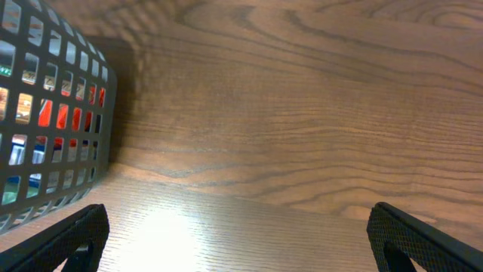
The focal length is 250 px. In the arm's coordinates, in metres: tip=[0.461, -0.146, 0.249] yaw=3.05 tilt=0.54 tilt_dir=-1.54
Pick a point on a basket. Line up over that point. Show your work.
Basket: pixel (57, 75)
Going straight down, the gripper lands at: (252, 179)
Gap right in the picture ~ -0.194 m
Gap up in the picture ~ 0.109 m
Picture right, in the arm's axes = (cos(yaw), sin(yaw)) = (cos(3.05), sin(3.05)) = (-0.996, 0.091)
Picture up, in the arm's axes = (-sin(yaw), cos(yaw)) = (-0.091, -0.996)
Move = gap right * picture right + gap up * picture up = -0.194 * (-0.996, 0.091) + 0.109 * (-0.091, -0.996) = (0.183, -0.126) m
Target = tip + move = (0.461, -0.146) + (0.183, -0.126) = (0.644, -0.272) m
Distance to move = sqrt(0.183**2 + (-0.126)**2) = 0.222 m
Lined up already (within 0.02 m)? 0.222 >= 0.02, so no
